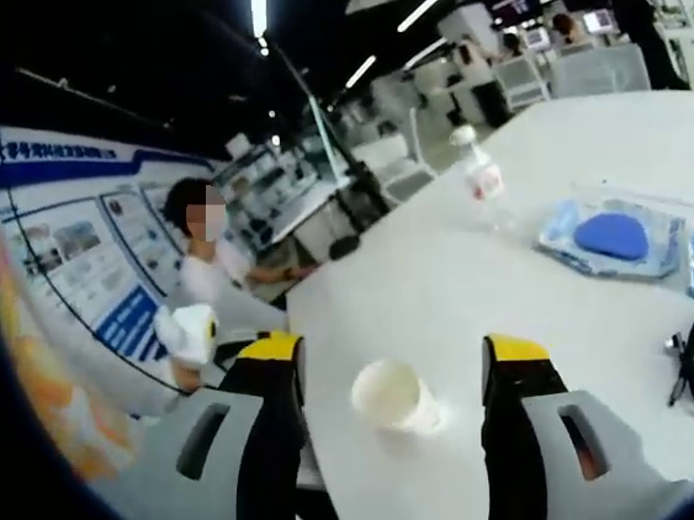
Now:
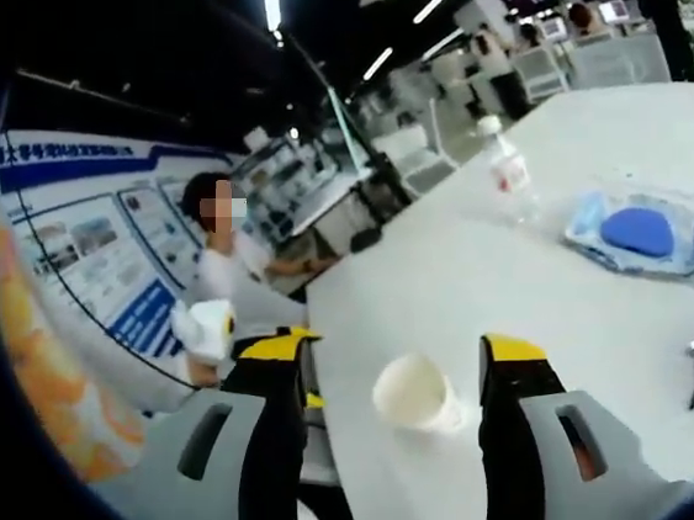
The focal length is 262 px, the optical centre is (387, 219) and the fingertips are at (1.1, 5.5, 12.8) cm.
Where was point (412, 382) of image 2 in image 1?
[388, 385]
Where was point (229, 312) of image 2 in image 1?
[211, 317]
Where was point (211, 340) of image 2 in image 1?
[194, 345]
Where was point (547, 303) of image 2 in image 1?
[522, 307]
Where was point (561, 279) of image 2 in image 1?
[535, 283]
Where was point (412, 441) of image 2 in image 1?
[393, 442]
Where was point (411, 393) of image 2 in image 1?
[388, 395]
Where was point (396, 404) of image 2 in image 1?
[375, 406]
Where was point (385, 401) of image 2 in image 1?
[364, 403]
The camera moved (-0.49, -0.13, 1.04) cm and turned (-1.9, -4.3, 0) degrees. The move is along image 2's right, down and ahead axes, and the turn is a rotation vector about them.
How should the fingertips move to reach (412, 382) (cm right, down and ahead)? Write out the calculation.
Same point in image 1: (388, 385)
Lens distortion: too large to triangulate
Depth by eye ≈ 20.8 cm
Right of the camera ≈ 2.3 cm
Down from the camera ≈ 15.2 cm
From the fingertips = (right, down, depth) − fingertips = (2.3, 15.2, 20.8) − (1.1, 5.5, 12.8) = (1.2, 9.7, 8.0) cm
Between the fingers? no
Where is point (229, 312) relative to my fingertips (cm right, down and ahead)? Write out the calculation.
Same point in image 1: (211, 317)
Lens distortion: too large to triangulate
Depth by eye ≈ 24.4 cm
Right of the camera ≈ -17.9 cm
Down from the camera ≈ 10.6 cm
From the fingertips = (right, down, depth) − fingertips = (-17.9, 10.6, 24.4) − (1.1, 5.5, 12.8) = (-19.0, 5.1, 11.6) cm
Between the fingers? no
